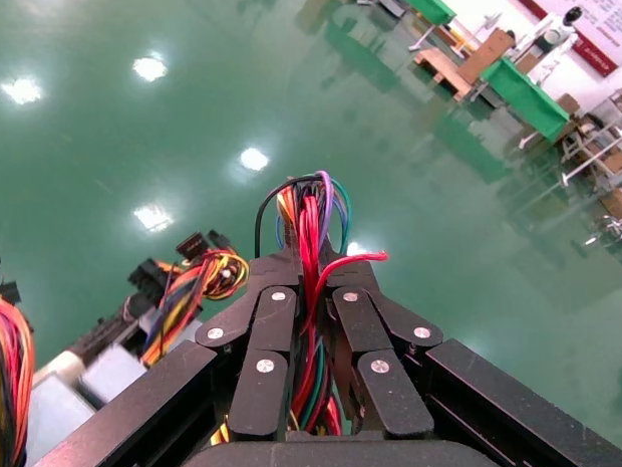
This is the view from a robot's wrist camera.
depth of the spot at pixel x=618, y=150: 360 cm
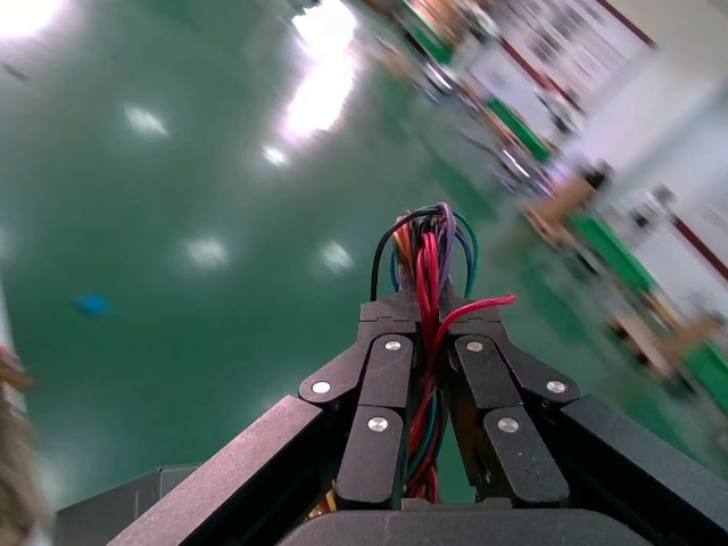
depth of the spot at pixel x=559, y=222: 356 cm
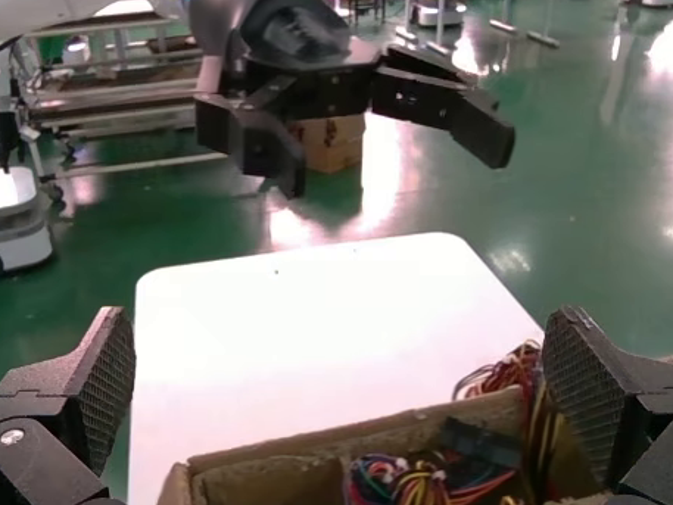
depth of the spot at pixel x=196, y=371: 81 cm
